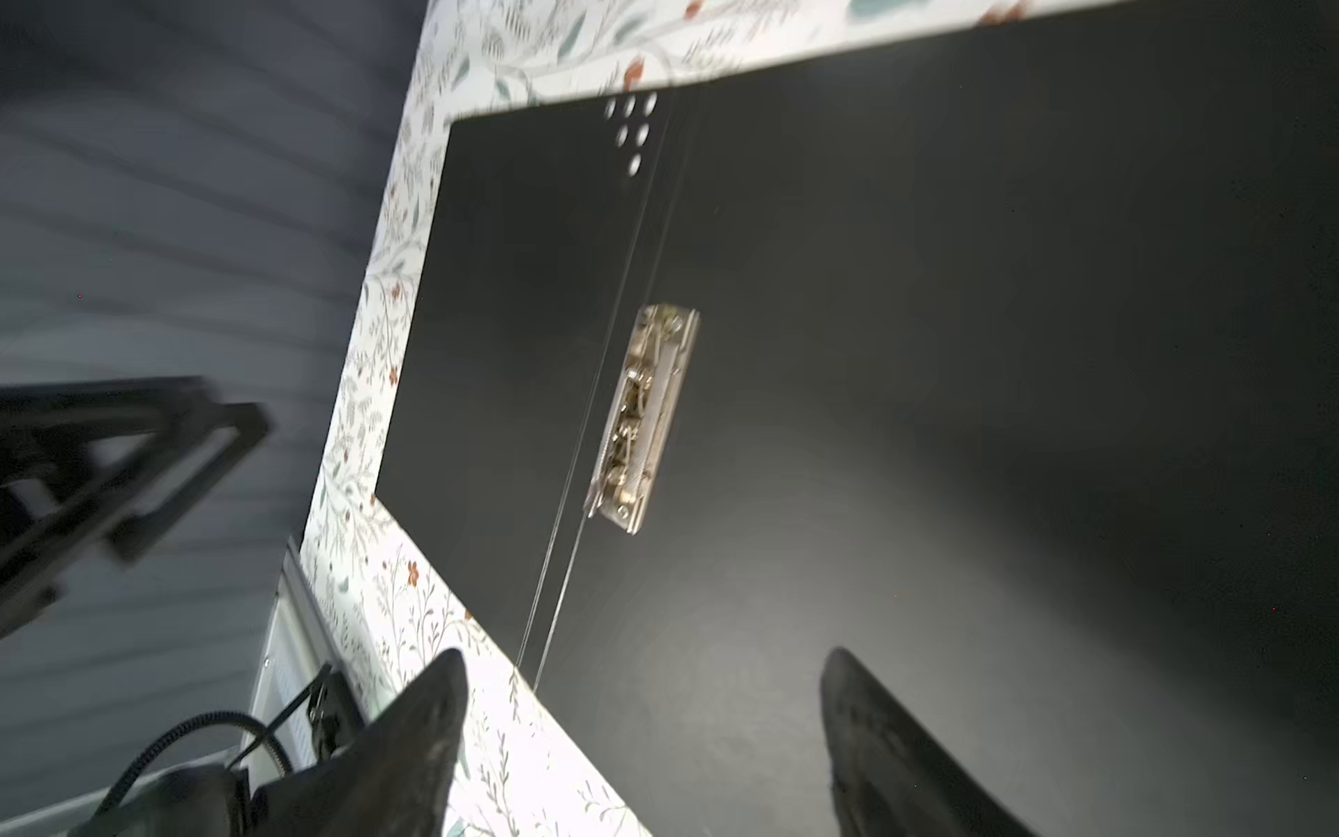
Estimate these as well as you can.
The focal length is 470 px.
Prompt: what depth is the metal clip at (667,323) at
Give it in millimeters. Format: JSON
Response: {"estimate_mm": 222}

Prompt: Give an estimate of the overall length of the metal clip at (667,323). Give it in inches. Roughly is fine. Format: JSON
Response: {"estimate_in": 4}

